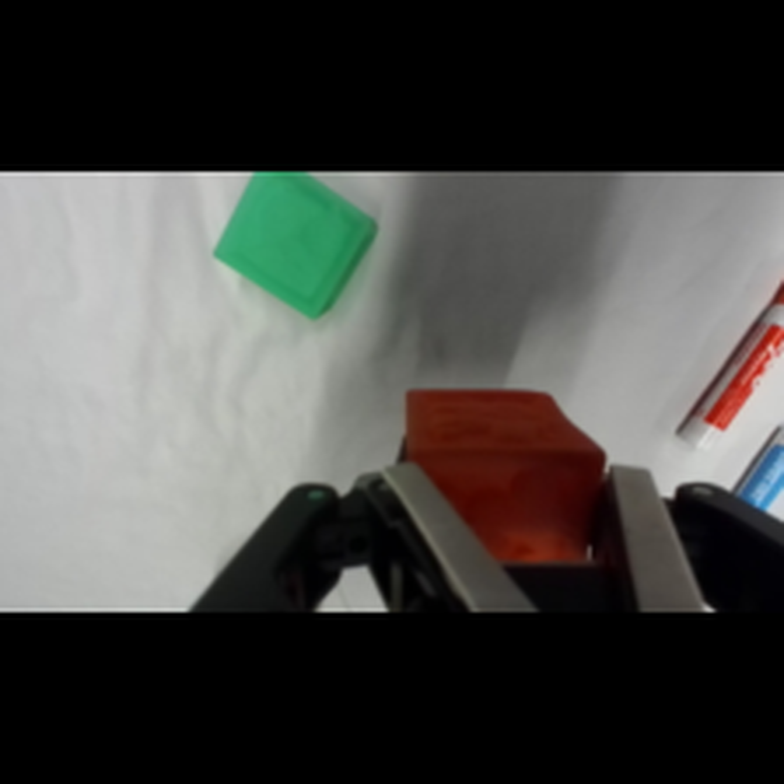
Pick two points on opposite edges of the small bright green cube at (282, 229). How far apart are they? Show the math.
Physical size ≈ 5.8 cm
Opposite edges: (240, 203), (350, 272)
Apparent size = √((350 - 240)² + (272 - 203)²) = 130 px
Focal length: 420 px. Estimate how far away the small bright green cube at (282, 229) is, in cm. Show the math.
Distance from the camera = focal length × physical size / apparent size = 420 × 5.8 / 130 = 18.7 cm
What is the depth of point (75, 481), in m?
0.29
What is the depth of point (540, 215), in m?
0.24
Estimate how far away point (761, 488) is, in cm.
27.8
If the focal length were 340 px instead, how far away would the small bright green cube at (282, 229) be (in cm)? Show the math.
Distance from the camera = focal length × physical size / apparent size = 340 × 5.8 / 130 = 15.2 cm
